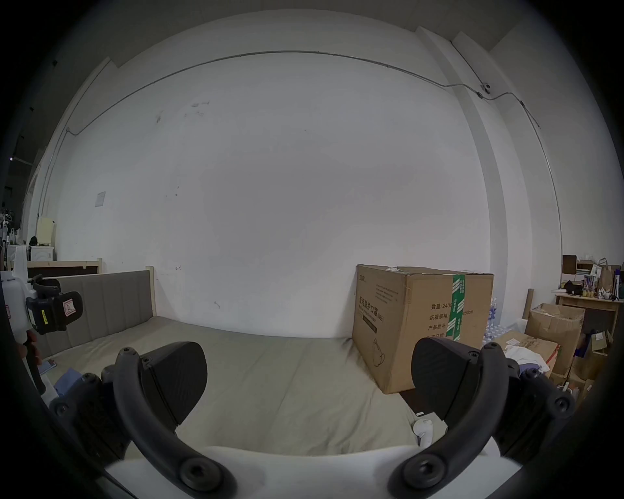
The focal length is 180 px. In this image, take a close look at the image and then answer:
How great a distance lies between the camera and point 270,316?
1138 millimetres

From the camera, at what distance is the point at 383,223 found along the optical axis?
118.2 centimetres

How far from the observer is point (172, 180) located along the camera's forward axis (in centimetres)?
113.1

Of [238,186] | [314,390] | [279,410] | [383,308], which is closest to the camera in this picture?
[279,410]

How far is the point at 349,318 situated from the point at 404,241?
652 mm

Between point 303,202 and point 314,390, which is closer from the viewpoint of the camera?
point 314,390

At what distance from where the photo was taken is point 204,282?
112.5cm

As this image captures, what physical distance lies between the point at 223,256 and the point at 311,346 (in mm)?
803

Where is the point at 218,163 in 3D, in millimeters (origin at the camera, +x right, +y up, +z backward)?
(-684, 635, -1151)

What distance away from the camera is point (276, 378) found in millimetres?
658

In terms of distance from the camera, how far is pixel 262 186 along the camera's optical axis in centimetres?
115.9

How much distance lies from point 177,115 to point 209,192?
41.43 inches

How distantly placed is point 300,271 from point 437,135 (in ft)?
5.533

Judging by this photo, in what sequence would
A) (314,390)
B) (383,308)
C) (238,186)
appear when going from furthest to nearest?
(238,186)
(383,308)
(314,390)

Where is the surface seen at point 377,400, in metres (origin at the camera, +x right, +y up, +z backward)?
(0.250, -0.570, -0.521)

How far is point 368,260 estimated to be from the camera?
1176mm

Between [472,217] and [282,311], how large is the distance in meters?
1.752

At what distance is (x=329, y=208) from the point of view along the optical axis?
46.14 inches

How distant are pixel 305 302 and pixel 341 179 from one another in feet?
2.776

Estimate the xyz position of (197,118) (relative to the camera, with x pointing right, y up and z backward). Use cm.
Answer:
(-101.5, 116.5, -115.2)

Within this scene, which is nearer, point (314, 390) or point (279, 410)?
point (279, 410)

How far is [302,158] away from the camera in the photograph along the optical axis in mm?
1174
